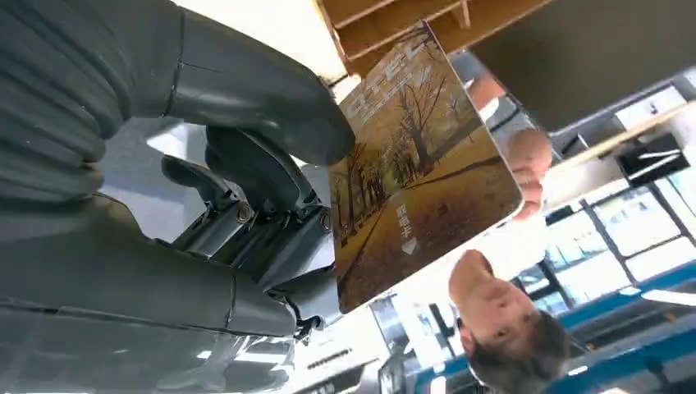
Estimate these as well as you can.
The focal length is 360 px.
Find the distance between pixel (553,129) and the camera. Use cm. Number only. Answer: 28.8
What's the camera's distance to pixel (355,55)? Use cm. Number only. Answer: 27.8
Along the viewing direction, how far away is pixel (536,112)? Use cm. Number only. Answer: 29.9
